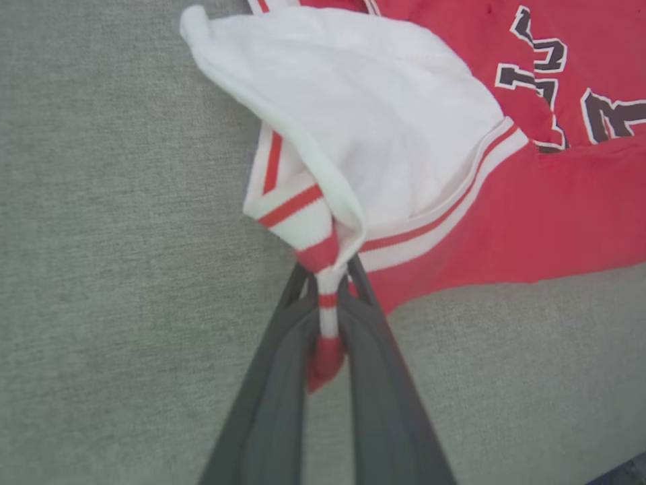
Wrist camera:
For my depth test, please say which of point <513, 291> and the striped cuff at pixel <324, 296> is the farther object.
point <513, 291>
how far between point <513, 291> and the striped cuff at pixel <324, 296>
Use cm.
14.1 centimetres
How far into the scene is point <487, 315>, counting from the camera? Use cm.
17.2 centimetres
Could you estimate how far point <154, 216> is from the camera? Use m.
0.149 metres
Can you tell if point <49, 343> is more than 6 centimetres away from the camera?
yes
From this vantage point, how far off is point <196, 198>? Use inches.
6.0 inches
